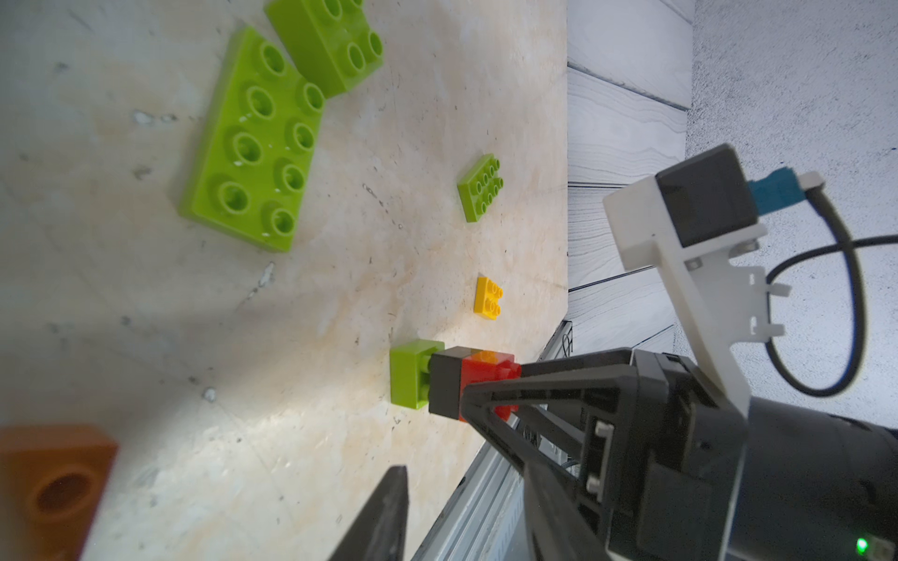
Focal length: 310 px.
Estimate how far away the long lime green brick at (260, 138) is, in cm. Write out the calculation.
Physical size: about 6.1 cm
Endpoints: (232, 235), (285, 59)
Size in pixels = sqrt((285 - 232)^2 + (235 - 59)^2) = 184 px
Distance = focal length * physical size / size in pixels = 310 * 6.1 / 184 = 10.3 cm
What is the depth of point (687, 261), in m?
0.111
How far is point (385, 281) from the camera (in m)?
0.177
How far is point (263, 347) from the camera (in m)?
0.118
